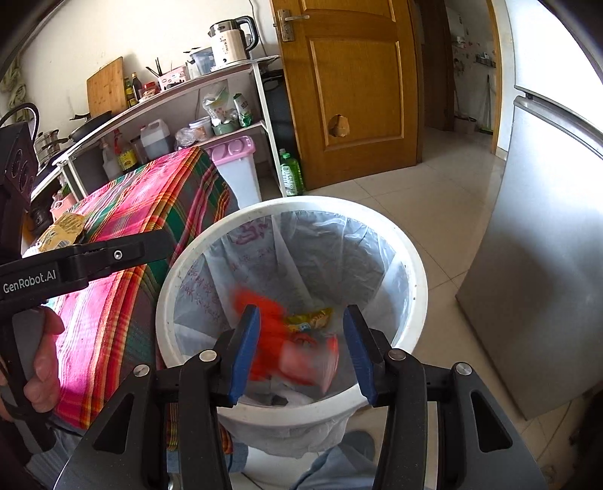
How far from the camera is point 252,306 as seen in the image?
11.5 centimetres

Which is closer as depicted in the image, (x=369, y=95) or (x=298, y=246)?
(x=298, y=246)

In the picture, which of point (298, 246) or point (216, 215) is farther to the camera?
point (216, 215)

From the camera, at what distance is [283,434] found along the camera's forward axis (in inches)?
4.55

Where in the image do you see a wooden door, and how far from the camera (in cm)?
[358, 94], 94.0 cm

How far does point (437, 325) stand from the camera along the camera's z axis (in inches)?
22.76

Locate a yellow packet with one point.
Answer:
(312, 319)

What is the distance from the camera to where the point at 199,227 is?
34.9cm

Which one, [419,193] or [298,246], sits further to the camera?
[419,193]

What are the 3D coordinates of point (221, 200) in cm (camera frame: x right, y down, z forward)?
(-18.3, -12.3, 50.8)

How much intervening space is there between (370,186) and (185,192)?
1.06 metres

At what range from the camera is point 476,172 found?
1.24 m

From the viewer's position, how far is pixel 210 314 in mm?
252

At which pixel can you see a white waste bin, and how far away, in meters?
(414, 264), 0.175 meters

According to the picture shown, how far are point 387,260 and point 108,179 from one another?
1502 millimetres

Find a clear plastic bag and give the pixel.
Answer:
[339, 248]

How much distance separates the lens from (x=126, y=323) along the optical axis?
0.14 meters

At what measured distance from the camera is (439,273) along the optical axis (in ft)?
2.36

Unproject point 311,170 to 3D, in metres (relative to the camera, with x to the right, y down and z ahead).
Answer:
(0.060, -0.434, 1.160)

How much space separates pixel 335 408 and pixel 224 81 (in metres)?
1.27

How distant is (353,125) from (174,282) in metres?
1.16
